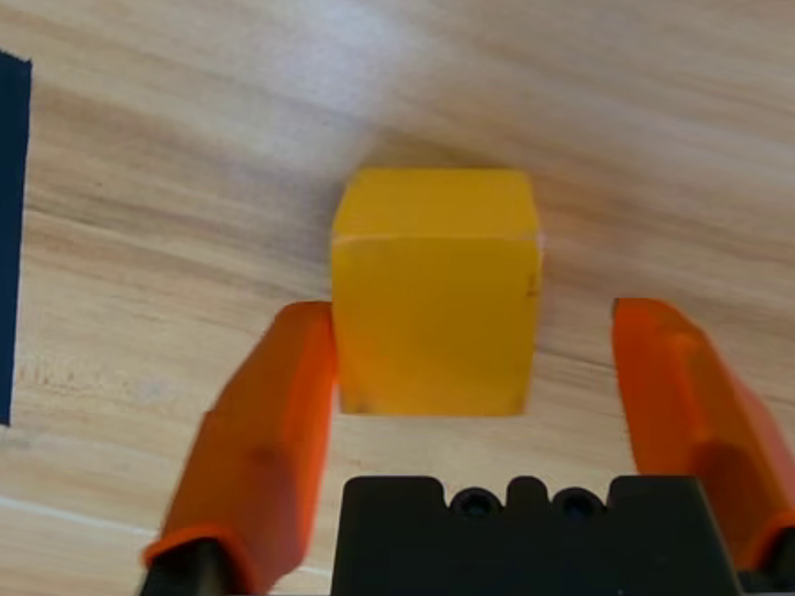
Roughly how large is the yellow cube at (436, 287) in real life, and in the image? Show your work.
Real size ≈ 5.0 cm
Endpoints: (436, 169), (436, 413)
Size in the image = 413 - 169 = 244 px
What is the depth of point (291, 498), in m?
0.104
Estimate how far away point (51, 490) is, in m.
0.203
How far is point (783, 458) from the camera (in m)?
0.103
